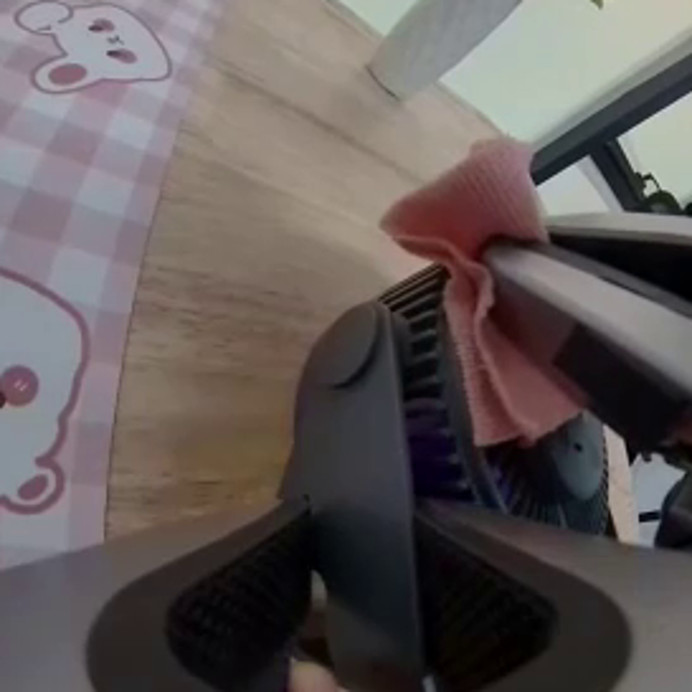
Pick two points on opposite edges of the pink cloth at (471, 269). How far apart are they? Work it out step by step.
Physical size ≈ 8.5 cm
Edge pixels: (452, 167), (503, 439)
Apparent size = √((503 - 452)² + (439 - 167)²) = 277 px
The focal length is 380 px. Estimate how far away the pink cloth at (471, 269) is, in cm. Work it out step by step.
Distance = focal length · physical size / apparent size = 380 · 8.5 / 277 = 11.7 cm
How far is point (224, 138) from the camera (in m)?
0.197
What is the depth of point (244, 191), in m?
0.192
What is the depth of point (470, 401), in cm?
10.7
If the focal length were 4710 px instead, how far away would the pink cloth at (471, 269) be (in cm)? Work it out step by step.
Distance = focal length · physical size / apparent size = 4710 · 8.5 / 277 = 144.5 cm
